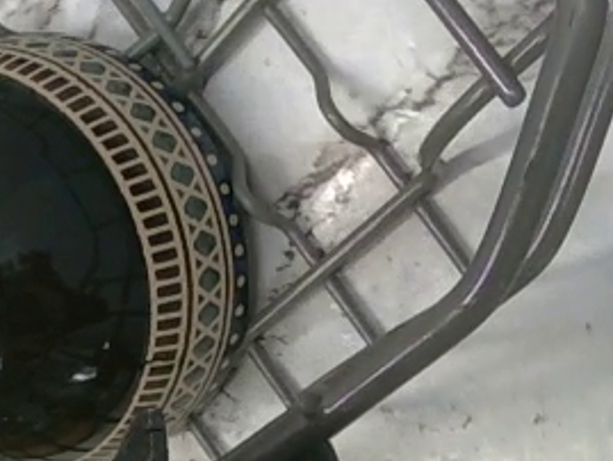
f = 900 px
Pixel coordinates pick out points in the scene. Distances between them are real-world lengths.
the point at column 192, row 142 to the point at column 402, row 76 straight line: 49 mm.
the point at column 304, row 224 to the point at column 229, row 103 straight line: 35 mm.
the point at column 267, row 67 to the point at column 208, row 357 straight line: 71 mm.
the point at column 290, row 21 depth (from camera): 216 mm.
